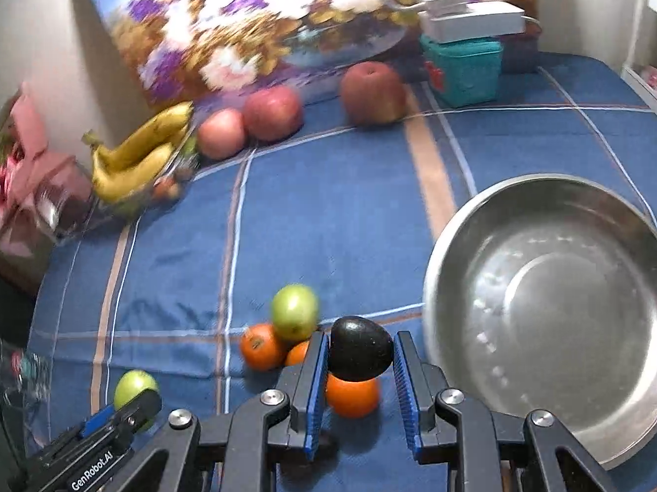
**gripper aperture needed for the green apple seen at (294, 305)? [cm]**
3.3 cm

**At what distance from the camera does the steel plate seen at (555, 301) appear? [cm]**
19.6 cm

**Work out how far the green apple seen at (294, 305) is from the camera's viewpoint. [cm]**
20.2 cm

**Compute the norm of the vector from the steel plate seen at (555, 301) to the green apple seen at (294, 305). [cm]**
19.5 cm

